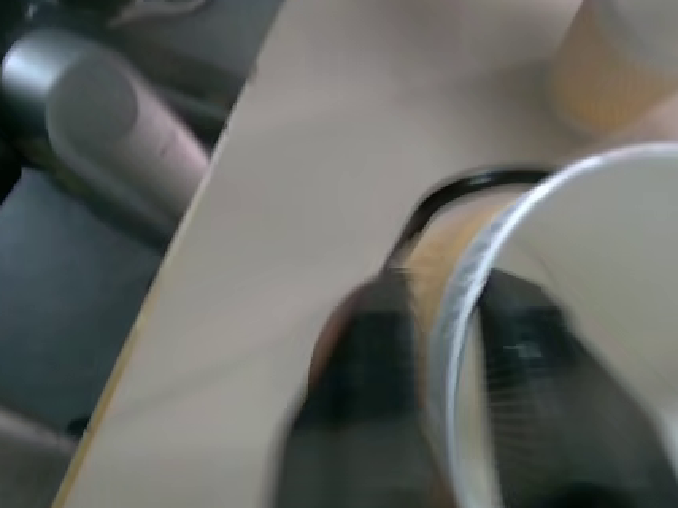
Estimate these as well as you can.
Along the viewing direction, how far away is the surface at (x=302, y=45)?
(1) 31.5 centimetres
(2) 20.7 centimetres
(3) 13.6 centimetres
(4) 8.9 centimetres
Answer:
1
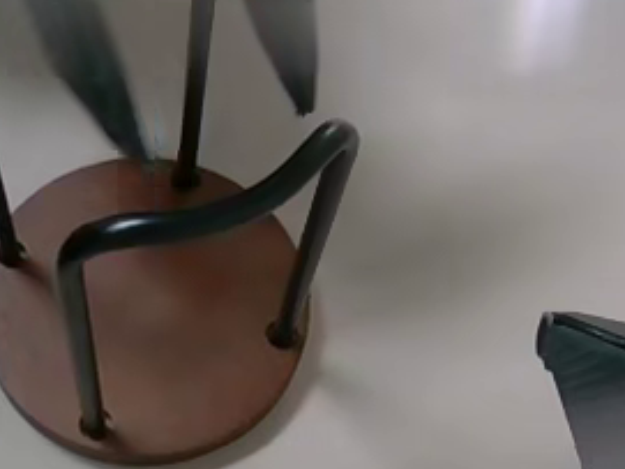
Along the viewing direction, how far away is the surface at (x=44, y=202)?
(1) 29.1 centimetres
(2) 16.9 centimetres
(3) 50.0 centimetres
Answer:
1
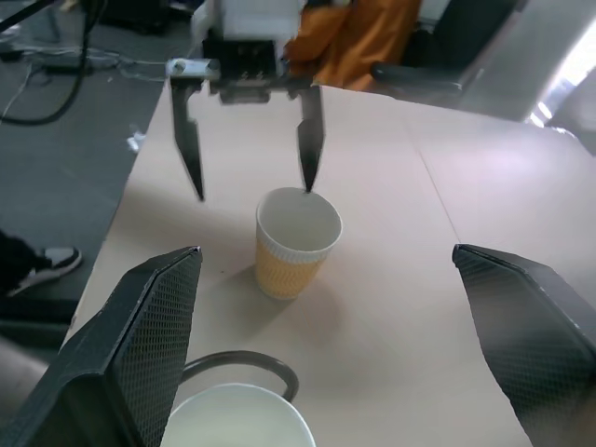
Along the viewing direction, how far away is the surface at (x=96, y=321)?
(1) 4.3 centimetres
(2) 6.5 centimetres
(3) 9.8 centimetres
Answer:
2
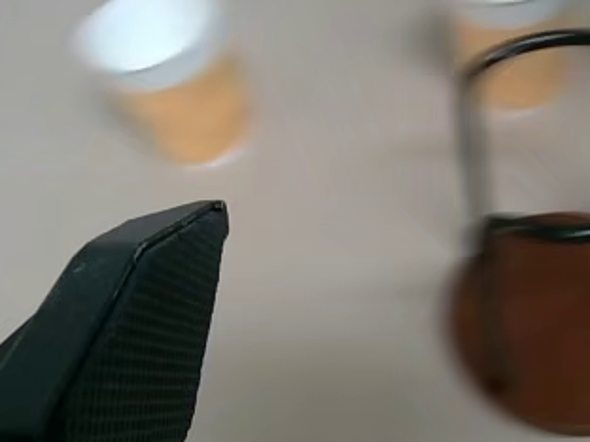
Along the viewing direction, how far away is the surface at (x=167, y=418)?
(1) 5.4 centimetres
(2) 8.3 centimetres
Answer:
2
